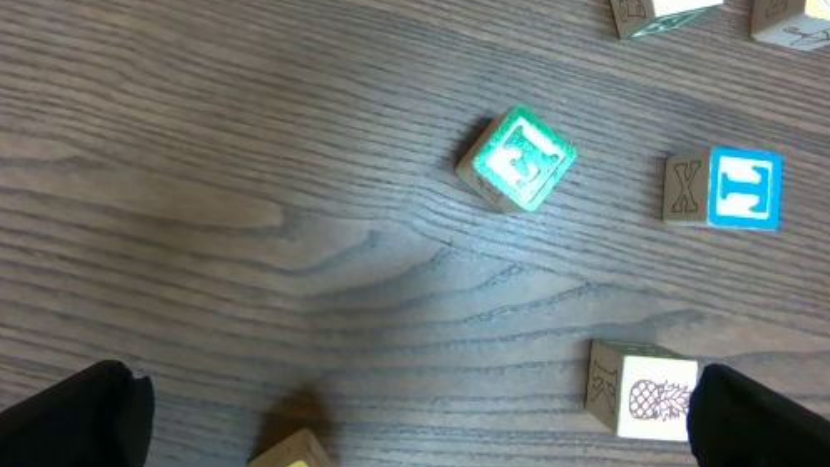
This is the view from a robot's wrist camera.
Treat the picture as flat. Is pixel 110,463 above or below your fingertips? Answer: Below.
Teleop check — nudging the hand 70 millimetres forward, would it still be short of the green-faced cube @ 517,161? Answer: Yes.
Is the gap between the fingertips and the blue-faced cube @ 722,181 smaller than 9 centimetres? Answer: No.
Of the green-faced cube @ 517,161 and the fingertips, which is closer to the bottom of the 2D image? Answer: The fingertips.
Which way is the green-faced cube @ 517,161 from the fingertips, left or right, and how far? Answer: Right: 1.7 inches.
